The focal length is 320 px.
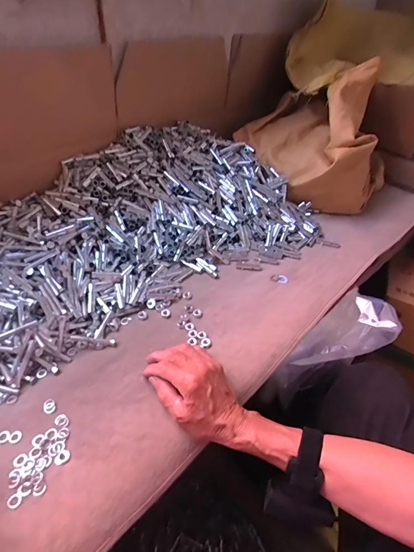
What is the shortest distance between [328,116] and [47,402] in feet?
2.30

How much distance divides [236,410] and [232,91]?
0.73 metres

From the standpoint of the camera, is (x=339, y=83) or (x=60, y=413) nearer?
(x=60, y=413)

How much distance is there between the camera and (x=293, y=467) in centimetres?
32.0

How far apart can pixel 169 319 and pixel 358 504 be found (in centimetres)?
30.7

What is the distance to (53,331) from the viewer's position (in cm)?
42.3

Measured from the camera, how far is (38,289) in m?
0.44

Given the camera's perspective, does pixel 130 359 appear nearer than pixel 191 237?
Yes

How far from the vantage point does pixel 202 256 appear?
1.882ft

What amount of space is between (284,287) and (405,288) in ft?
1.06

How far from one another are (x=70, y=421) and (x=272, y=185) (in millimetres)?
547

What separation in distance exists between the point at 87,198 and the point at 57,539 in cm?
47.4

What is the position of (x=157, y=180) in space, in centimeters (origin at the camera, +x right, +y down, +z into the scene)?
(-9.7, -18.8, 61.9)

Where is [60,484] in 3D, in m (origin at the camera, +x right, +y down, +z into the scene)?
(-0.146, 0.208, 0.316)

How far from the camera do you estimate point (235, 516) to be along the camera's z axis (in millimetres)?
620

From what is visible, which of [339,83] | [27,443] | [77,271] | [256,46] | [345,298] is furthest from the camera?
[256,46]

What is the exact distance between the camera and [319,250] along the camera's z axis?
610 mm

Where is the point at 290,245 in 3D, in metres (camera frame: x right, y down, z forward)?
(0.158, -0.057, 0.599)

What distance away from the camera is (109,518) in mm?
300

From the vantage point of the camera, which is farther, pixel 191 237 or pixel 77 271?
pixel 191 237

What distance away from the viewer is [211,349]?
443mm

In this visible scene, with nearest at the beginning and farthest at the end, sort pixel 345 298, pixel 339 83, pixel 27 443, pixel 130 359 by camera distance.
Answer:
pixel 27 443 < pixel 130 359 < pixel 345 298 < pixel 339 83

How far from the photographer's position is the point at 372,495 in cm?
29.0
